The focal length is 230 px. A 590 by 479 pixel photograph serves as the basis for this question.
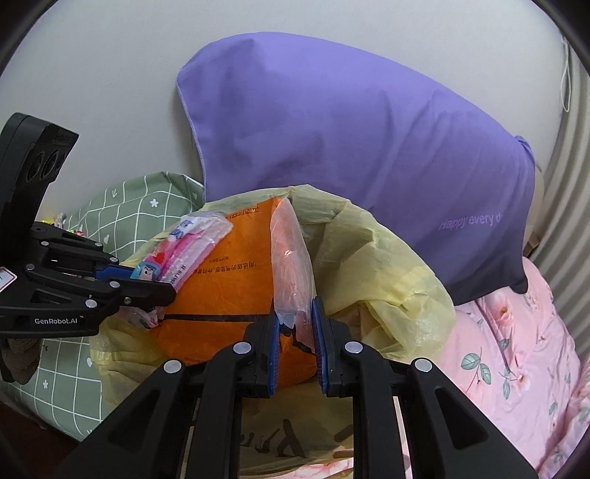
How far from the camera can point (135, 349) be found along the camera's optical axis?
0.120 meters

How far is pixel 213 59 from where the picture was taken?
21.8cm

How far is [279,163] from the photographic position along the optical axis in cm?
25.0

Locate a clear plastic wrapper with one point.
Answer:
(290,258)

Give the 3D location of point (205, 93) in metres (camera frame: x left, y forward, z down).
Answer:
(0.121, 0.242, -0.211)

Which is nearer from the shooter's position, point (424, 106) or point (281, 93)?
point (281, 93)

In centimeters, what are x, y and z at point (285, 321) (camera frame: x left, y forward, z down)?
(0.4, 10.1, 3.4)

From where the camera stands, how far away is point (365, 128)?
0.247 metres

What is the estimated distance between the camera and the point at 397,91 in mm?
243

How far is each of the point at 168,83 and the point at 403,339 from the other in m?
0.424

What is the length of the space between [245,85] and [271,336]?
0.281 meters

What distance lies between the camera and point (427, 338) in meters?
0.090

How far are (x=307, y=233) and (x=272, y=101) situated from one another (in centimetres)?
16.9

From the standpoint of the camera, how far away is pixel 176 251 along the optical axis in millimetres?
138

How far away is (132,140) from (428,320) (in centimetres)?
45.7

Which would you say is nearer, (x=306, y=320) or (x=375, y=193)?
(x=306, y=320)

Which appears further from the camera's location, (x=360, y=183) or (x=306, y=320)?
(x=360, y=183)

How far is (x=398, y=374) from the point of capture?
0.221 feet
